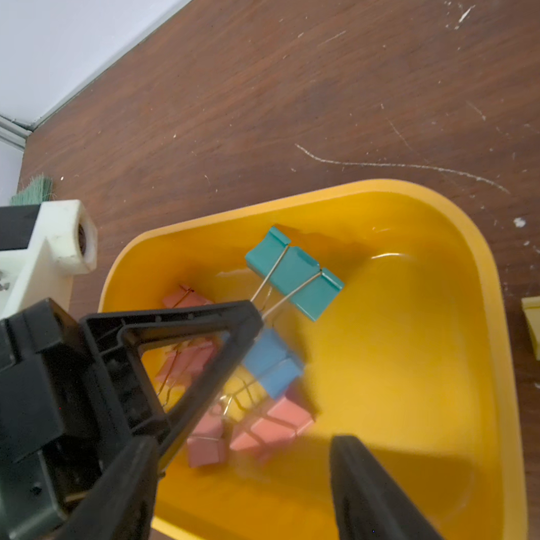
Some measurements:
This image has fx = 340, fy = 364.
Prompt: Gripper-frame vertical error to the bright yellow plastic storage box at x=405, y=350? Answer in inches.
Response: Shift 1.6 inches down.

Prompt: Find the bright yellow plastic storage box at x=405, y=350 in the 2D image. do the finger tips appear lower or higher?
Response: The finger tips are lower in the 2D image.

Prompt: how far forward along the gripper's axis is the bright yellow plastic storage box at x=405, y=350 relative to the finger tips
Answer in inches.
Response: 3.6 inches in the pointing direction.

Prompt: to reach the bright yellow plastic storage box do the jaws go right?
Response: yes

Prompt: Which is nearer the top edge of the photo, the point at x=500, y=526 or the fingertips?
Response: The fingertips are closer to the top edge than the point at x=500, y=526.

